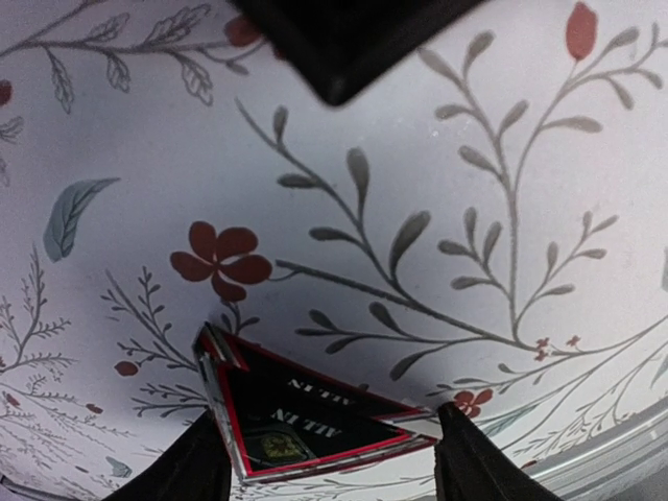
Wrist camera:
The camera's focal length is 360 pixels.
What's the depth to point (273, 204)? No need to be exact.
0.06 m
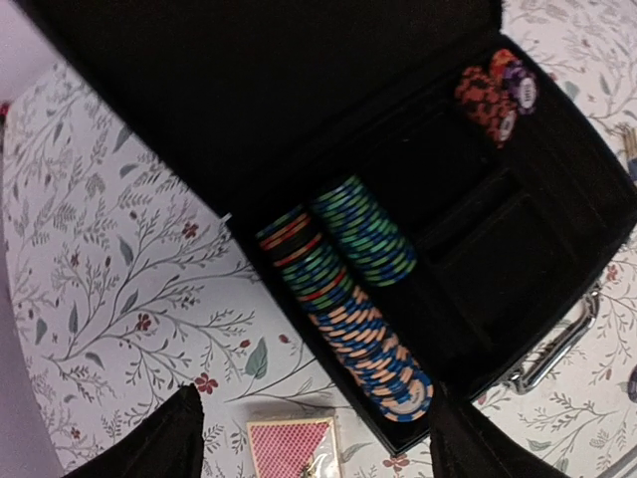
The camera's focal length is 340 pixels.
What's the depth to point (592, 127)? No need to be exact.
0.22 m
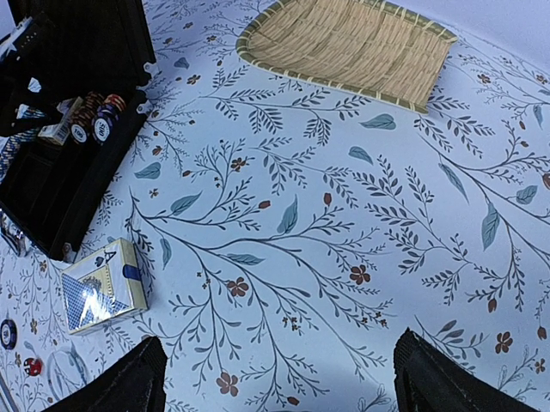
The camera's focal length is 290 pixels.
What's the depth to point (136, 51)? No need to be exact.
0.26 m
